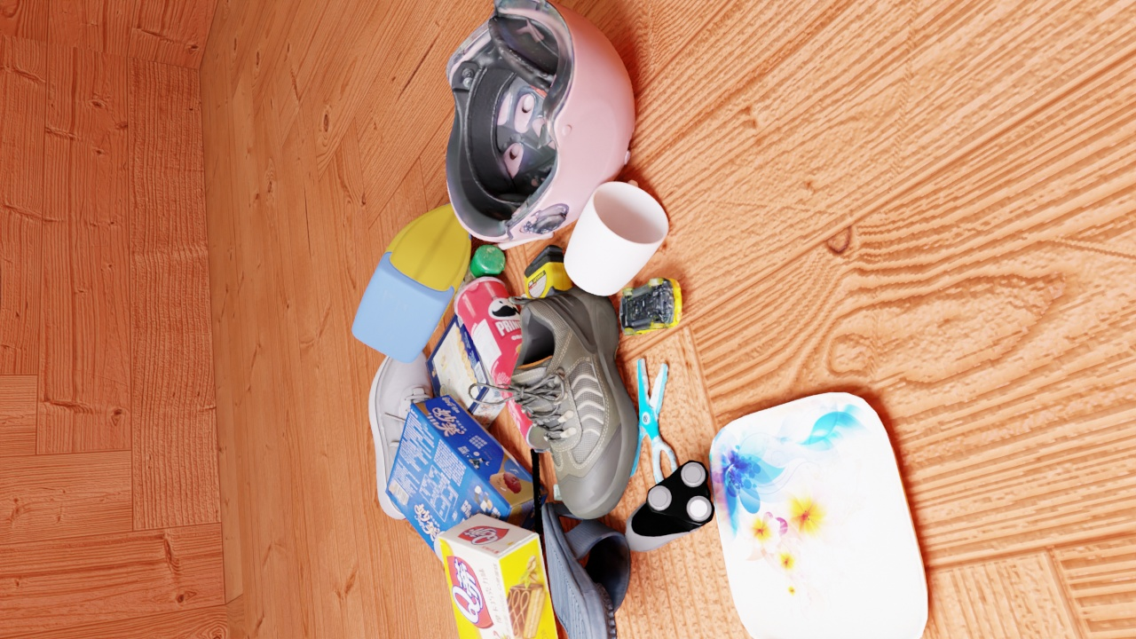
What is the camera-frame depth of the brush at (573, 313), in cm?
93.7
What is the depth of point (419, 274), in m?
1.038
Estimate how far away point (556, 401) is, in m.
0.750
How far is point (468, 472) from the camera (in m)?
0.992
